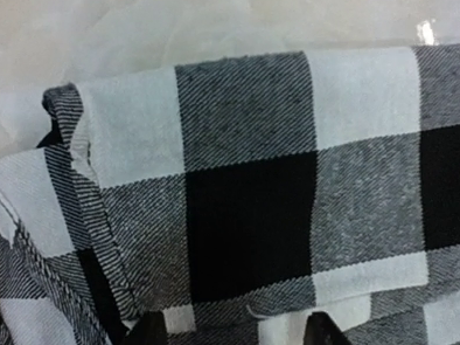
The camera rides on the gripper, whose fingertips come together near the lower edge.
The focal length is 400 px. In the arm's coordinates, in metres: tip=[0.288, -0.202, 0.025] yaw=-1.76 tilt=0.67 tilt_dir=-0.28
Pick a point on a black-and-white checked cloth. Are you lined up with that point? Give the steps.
Black-and-white checked cloth: pixel (383, 190)
Spot straight below the gripper: (231, 317)
Gap right in the image: about 0.048 m
Gap up in the image: about 0.038 m
Image right, in the arm's axes = (cos(yaw), sin(yaw)) = (cos(-1.76), sin(-1.76)) = (-0.188, -0.982)
Image up, in the arm's axes = (-sin(yaw), cos(yaw)) = (0.982, -0.188)
Move = gap right * image right + gap up * image up = 0.048 * (-0.188, -0.982) + 0.038 * (0.982, -0.188) = (0.028, -0.054) m
New position = tip + move = (0.288, -0.202) + (0.028, -0.054) = (0.316, -0.256) m
Distance to move = sqrt(0.028^2 + (-0.054)^2) = 0.061 m
Lined up (within 0.02 m)? 0.061 >= 0.02, so no
